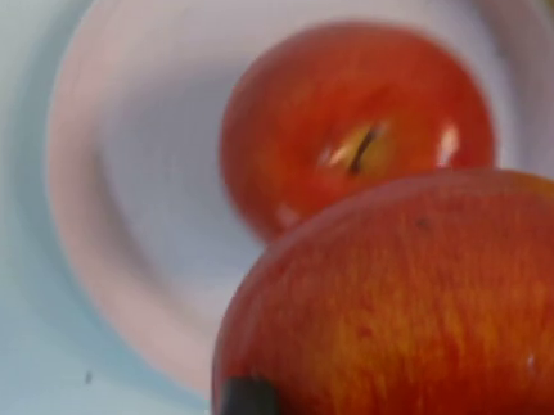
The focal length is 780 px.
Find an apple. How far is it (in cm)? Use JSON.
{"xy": [351, 105], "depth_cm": 20.4}
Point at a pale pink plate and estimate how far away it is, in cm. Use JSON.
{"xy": [157, 246], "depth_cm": 30.3}
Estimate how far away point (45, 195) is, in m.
0.295
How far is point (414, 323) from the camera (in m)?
0.107
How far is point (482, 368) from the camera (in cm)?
10.5
